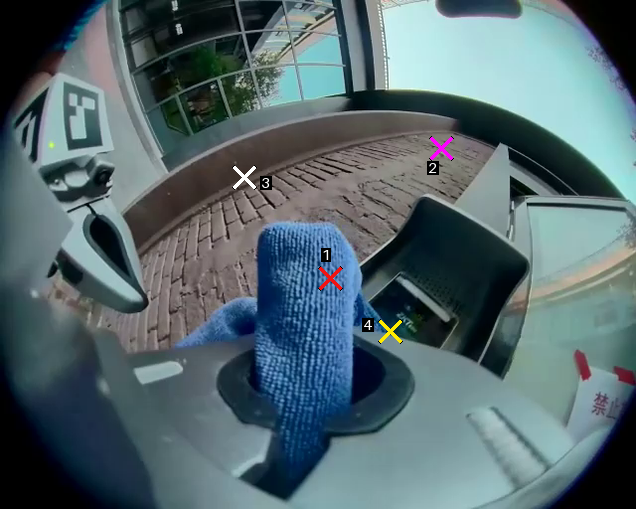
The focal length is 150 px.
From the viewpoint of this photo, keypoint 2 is 86.8 centimeters away.
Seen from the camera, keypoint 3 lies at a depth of 73.4 centimeters.
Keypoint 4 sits 10.8 centimeters from the camera.
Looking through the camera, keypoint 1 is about 4.9 centimeters away.
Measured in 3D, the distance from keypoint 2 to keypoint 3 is 146.1 centimeters.
